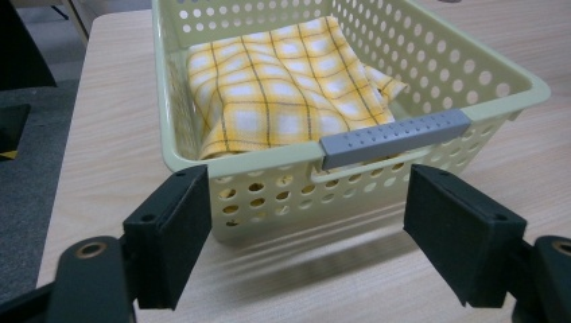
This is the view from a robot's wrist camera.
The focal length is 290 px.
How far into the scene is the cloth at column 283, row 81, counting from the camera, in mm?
Maybe 217 millimetres.

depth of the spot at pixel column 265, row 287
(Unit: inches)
It's about 6.6 inches away.

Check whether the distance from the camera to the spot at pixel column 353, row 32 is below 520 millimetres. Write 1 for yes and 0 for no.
1

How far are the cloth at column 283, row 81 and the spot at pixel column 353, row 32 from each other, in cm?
Roughly 16.4 centimetres.

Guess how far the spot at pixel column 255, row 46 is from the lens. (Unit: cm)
Looks like 27.6 centimetres.

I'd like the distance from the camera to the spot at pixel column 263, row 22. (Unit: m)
0.361 metres.

